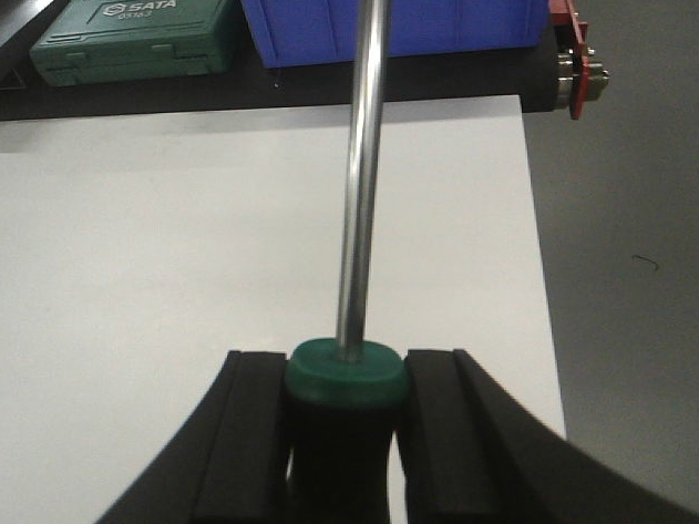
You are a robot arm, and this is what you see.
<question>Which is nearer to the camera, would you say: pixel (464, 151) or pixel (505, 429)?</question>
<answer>Pixel (505, 429).</answer>
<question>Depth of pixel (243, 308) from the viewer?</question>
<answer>64.0 cm.</answer>
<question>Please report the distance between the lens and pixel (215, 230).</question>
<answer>73.4 cm.</answer>
